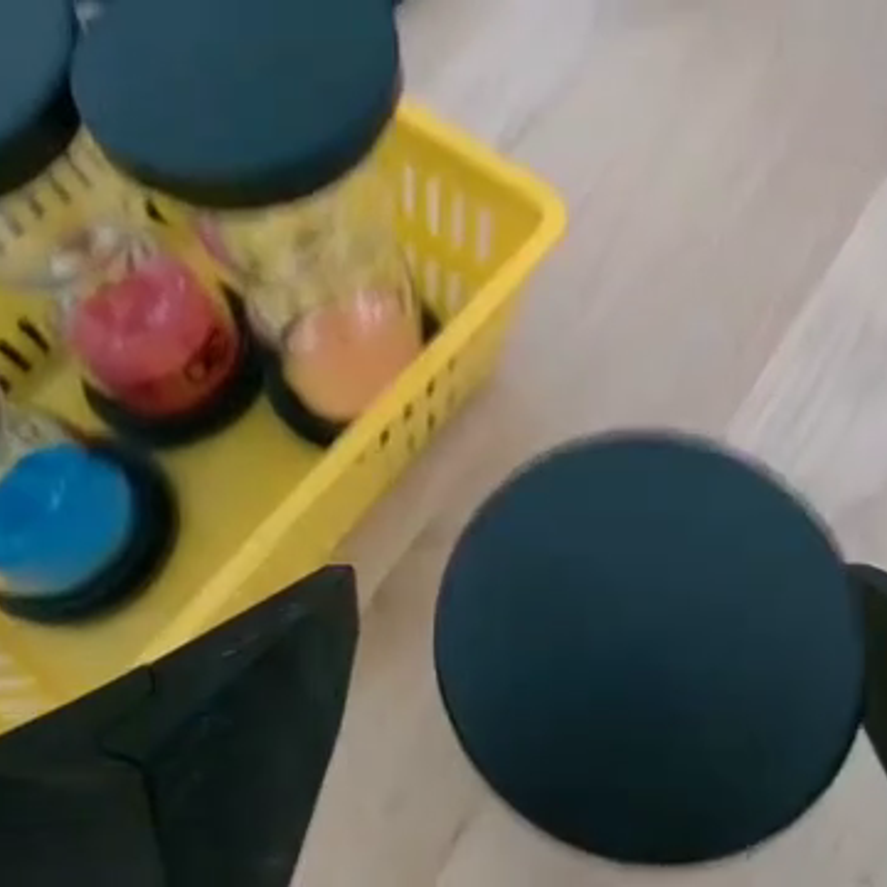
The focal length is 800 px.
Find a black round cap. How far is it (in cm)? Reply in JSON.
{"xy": [649, 624], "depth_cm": 8.6}
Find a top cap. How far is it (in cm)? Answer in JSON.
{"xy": [240, 89], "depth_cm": 10.8}
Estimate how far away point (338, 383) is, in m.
0.169
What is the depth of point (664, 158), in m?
0.228
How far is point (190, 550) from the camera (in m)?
0.186
